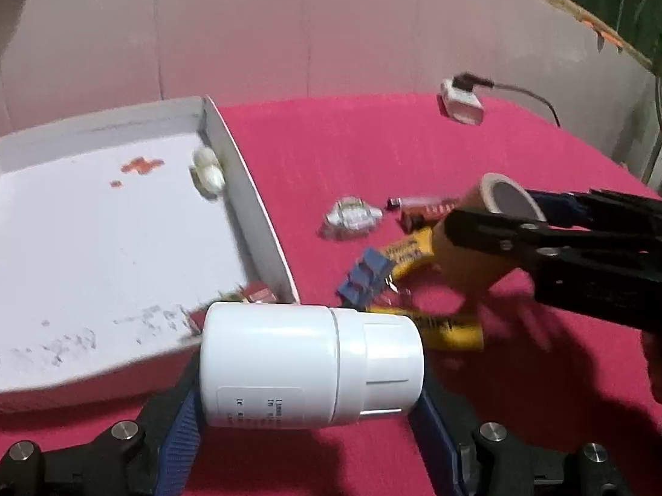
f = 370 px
Q: width check, the white plastic bottle at (308, 365) vs 60mm: is it wider
Yes or no?
A: No.
Q: How far back from the lens is the white plastic bottle at (308, 365) in millimetres? Use a full sentence.
A: Measured from the camera, the white plastic bottle at (308, 365) is 89mm away.
Q: Quick check: how far is the tape roll at (471, 266) from the white tray at (250, 190) in millimetres? Use a full sentence.
A: As the crow flies, the tape roll at (471, 266) to the white tray at (250, 190) is 135mm.
Q: Which is closest to the camera between the white tray at (250, 190) and the tape roll at (471, 266)? Use a full sentence.
A: Measured from the camera, the closer of the white tray at (250, 190) and the tape roll at (471, 266) is the tape roll.
